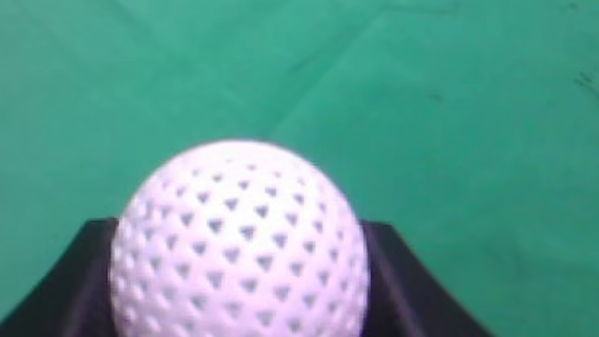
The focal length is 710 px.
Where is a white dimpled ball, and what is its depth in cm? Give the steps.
Position in the image: (240, 265)
Edge pixels: (111, 278), (368, 278)
Size in the image = 368 − 111 = 257 px
Physical size ≈ 3.6 cm
Distance = focal length × physical size / size in the image = 710 × 3.6 / 257 = 9.9 cm
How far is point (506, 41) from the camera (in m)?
0.30
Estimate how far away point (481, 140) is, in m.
0.30
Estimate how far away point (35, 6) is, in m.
0.28
